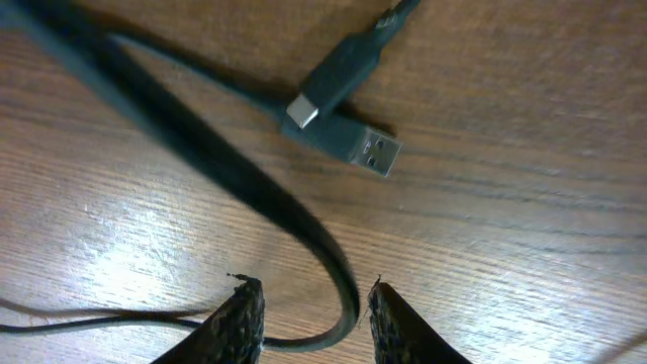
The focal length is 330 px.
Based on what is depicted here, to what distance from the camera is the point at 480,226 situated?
114 millimetres

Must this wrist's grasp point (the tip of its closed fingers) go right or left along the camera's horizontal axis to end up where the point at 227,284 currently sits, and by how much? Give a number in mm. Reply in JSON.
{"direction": "left", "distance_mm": 39}

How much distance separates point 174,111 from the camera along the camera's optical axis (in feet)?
0.38

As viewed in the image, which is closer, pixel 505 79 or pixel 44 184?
pixel 505 79

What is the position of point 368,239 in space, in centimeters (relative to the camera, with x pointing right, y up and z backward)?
(1.6, -2.1, -12.1)

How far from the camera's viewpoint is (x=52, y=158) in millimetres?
129

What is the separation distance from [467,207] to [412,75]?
4.9cm

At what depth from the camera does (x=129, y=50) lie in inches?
4.44

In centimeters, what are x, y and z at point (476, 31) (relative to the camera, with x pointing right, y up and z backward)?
(4.6, 4.5, -9.8)

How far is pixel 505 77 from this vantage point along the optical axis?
100mm

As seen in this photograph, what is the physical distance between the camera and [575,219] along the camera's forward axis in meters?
0.11

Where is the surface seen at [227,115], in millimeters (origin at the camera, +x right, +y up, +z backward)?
(-34, 23, -115)

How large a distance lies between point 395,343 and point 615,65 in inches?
3.99

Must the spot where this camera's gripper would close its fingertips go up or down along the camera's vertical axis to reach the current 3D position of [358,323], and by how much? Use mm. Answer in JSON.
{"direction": "down", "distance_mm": 23}

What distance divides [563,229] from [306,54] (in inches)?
4.11

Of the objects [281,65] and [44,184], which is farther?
[44,184]

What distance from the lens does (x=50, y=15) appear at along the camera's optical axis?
0.11 m

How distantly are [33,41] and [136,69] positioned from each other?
40 mm

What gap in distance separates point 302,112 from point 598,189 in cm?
9.9

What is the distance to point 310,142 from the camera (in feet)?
0.35

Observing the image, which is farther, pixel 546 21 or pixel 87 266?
pixel 87 266

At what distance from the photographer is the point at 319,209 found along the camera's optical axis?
0.12m

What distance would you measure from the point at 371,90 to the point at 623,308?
0.388 ft

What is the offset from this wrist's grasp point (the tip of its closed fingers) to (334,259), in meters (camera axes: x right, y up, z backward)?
(0.005, 0.004, -0.030)

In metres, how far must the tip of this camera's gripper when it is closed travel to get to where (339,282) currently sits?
0.03
